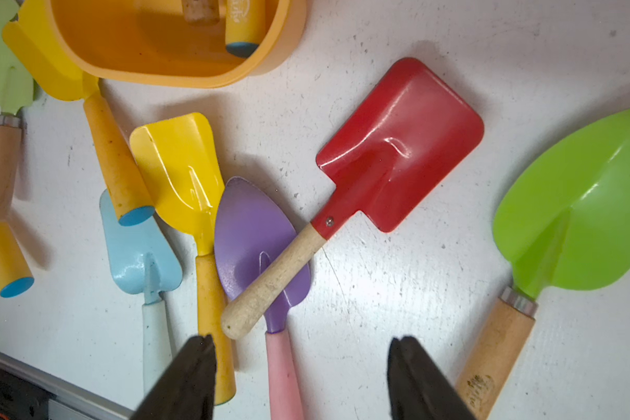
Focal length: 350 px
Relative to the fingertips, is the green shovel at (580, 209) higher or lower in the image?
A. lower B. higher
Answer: B
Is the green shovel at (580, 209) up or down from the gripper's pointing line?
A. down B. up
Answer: A
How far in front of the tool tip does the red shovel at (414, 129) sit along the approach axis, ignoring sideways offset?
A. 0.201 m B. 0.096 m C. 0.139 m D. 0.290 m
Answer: C
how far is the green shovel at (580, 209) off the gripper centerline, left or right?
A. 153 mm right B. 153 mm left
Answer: A
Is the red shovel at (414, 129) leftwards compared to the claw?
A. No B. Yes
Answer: A
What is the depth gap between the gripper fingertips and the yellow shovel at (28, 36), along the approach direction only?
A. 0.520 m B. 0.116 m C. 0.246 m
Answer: C
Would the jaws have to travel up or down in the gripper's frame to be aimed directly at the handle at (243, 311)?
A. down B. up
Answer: A
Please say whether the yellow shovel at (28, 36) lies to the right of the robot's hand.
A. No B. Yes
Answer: A
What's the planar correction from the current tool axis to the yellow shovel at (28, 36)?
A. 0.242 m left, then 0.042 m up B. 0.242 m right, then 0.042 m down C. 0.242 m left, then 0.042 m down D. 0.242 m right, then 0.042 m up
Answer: A
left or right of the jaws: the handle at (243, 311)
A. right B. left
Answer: B
